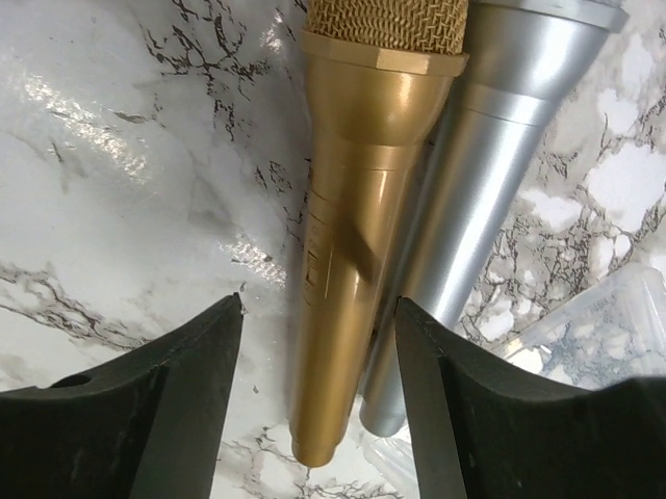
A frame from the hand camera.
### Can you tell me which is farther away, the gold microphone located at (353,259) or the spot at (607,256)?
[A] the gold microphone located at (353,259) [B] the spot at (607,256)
B

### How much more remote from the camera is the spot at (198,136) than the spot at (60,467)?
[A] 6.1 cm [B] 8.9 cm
B

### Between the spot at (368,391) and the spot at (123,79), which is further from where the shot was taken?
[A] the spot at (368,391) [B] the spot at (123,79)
A

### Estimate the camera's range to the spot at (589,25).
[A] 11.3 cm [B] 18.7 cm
A

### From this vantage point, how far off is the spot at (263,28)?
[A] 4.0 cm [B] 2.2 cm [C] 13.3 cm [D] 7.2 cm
C

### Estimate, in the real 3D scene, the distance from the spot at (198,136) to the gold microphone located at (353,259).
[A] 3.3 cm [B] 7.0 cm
B

